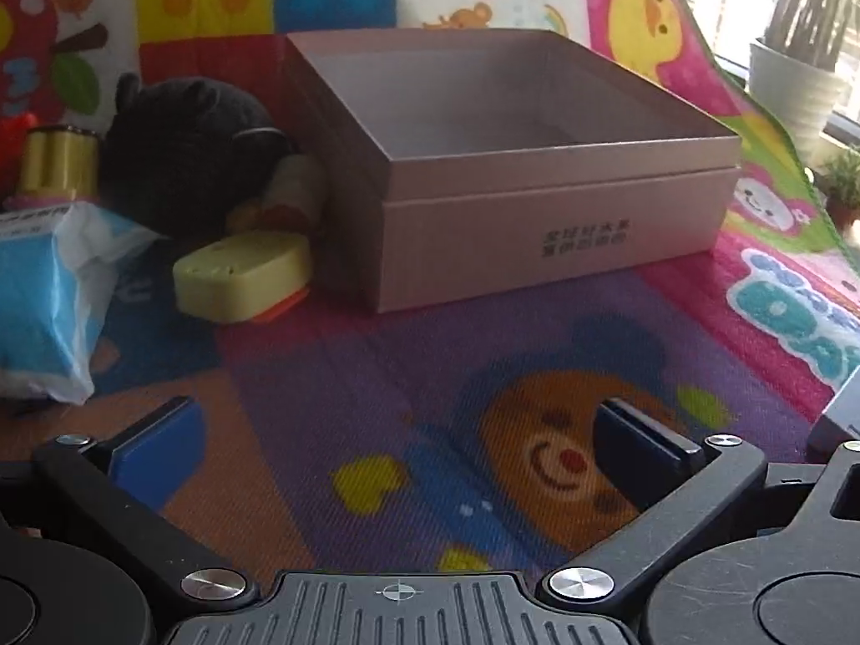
toward the black plush at (194, 151), the camera-relative depth direction for the blue-white packet at (9, 302): farther
from the camera's view, the black plush at (194, 151) is, relative to the open pink box at (520, 167), on the left.
versus the blue-white packet at (9, 302), the gold spool at (57, 160) in camera depth: farther
From the gold spool at (57, 160), the spot where the open pink box at (520, 167) is lies, in the camera's frame, 206mm to the right, 9mm down and 20mm back.
